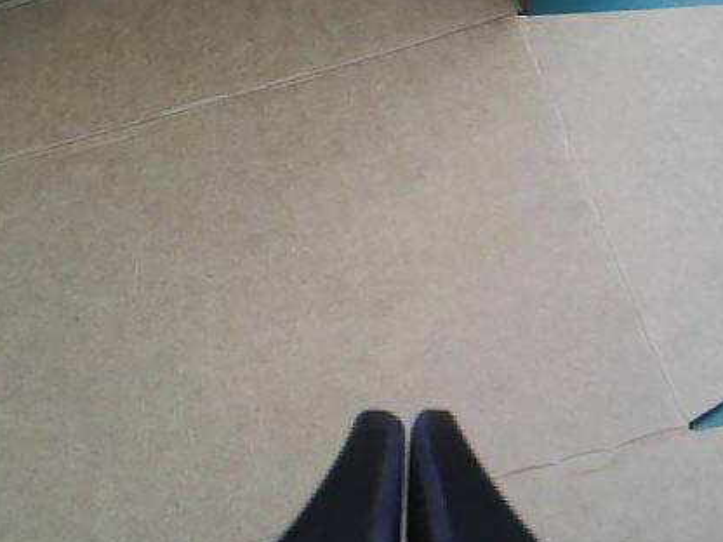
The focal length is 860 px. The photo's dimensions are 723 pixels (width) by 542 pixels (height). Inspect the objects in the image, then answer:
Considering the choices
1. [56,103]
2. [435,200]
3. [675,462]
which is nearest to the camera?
[675,462]

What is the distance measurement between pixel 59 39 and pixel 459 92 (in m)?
0.183

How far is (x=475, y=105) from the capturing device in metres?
0.322

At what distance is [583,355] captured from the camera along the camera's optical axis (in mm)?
264

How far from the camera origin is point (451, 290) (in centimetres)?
28.4

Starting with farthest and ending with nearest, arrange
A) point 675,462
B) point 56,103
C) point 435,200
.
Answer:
point 56,103 > point 435,200 > point 675,462

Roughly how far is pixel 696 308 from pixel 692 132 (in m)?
0.070

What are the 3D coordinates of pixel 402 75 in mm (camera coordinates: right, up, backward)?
(16, 77, -336)

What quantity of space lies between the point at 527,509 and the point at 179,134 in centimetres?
19.6

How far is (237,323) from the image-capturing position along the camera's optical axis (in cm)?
29.2

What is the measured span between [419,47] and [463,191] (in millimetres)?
74

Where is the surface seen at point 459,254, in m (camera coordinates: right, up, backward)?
(0.033, 0.006, -0.290)

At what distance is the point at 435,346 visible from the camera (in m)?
0.275

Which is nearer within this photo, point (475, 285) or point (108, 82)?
point (475, 285)

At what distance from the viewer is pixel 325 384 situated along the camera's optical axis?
27.5 cm

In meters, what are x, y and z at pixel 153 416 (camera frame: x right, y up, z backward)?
(-0.066, -0.046, -0.281)

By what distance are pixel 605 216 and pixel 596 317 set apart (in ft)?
0.126

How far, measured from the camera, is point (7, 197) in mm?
341

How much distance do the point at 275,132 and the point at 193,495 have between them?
0.140m

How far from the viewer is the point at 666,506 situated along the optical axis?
0.237m

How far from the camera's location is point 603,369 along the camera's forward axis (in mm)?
260

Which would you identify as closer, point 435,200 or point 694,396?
point 694,396
